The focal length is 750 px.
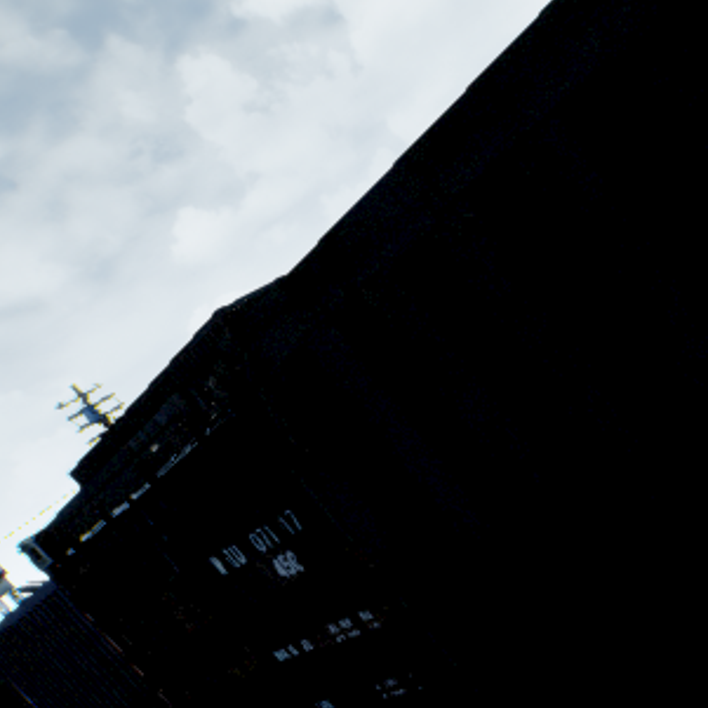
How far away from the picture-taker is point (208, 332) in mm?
20996

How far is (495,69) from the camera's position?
1848 millimetres

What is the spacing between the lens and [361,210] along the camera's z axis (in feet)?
7.53

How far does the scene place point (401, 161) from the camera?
2.13 meters

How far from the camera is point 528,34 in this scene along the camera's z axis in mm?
1760
